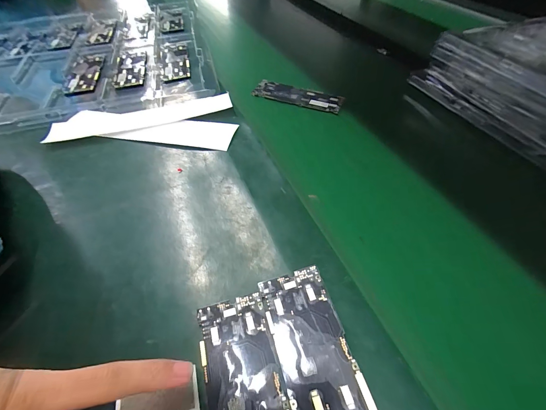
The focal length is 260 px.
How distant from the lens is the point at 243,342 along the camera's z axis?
0.548 feet

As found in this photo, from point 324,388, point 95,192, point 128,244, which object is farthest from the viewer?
point 95,192

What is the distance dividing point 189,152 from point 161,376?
211 millimetres

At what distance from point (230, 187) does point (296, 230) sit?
3.21 inches

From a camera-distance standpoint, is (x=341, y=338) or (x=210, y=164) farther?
(x=210, y=164)

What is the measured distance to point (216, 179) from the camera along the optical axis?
261 mm

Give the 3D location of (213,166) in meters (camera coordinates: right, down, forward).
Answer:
(-0.063, -0.041, 0.273)

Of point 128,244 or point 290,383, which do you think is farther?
point 128,244

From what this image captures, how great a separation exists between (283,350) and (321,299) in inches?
1.62

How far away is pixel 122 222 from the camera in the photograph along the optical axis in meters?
0.231

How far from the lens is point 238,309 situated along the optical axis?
18.0cm

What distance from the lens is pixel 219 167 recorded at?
0.270 metres

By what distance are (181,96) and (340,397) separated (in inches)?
14.17

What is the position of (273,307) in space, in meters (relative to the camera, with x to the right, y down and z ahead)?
(0.001, 0.071, 0.179)

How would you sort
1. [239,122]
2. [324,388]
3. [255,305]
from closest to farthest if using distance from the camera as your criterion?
[324,388]
[255,305]
[239,122]

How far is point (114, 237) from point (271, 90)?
28.0cm

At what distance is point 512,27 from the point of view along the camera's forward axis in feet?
1.115

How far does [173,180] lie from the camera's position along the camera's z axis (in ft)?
0.861

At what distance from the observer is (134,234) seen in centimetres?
22.3

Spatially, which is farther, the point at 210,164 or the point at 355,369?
the point at 210,164

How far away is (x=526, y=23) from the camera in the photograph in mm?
341

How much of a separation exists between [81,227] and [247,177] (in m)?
0.155

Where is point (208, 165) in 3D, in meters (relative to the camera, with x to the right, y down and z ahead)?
(-0.068, -0.042, 0.274)
